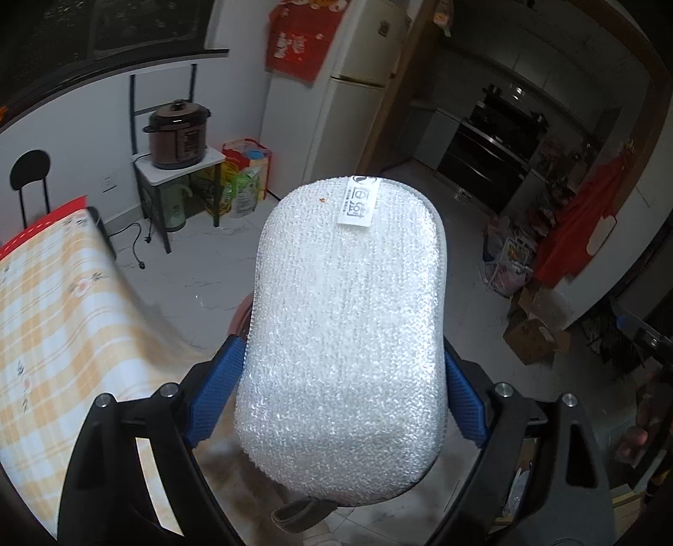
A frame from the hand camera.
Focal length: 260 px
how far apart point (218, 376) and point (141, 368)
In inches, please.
Estimated: 6.4 in.
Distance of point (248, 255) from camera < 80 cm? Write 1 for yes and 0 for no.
0
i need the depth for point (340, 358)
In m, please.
Depth: 0.087 m.
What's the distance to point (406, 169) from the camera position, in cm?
Looks like 259.3 cm.
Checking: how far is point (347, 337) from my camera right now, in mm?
Close to 90 mm.
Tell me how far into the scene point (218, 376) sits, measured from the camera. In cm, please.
Roughly 8.1 cm from the viewpoint.
